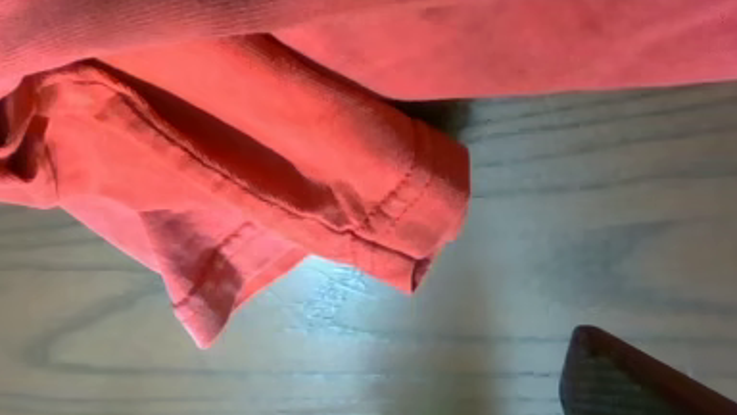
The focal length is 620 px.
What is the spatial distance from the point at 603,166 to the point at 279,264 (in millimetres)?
107

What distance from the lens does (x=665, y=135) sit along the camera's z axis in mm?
189

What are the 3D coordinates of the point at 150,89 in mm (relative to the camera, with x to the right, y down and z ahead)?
(-59, -32, 160)

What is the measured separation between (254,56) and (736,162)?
5.55 inches

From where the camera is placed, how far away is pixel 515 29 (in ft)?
0.494

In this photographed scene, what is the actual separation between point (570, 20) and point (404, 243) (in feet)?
0.233

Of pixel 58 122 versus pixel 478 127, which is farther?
pixel 478 127

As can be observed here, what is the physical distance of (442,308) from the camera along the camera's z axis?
0.780 feet

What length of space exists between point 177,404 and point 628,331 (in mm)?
190

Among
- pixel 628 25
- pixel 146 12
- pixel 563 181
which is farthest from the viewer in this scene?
pixel 563 181

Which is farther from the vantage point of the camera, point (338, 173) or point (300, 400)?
point (300, 400)

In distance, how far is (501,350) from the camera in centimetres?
25.2

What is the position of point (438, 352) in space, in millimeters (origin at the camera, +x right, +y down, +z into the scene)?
(26, 55, 254)

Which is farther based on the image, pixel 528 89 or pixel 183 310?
pixel 183 310

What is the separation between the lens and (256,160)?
0.170m

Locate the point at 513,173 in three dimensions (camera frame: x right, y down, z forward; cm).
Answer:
(4.3, -1.1, 19.9)

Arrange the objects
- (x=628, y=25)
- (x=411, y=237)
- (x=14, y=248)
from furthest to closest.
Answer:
(x=14, y=248) > (x=411, y=237) > (x=628, y=25)

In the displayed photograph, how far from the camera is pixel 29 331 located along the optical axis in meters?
0.257

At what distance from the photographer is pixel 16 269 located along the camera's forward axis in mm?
233

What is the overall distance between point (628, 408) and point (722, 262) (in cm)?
15.3

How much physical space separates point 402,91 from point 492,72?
0.023 metres

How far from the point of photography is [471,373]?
10.28 inches

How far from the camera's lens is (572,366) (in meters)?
0.102
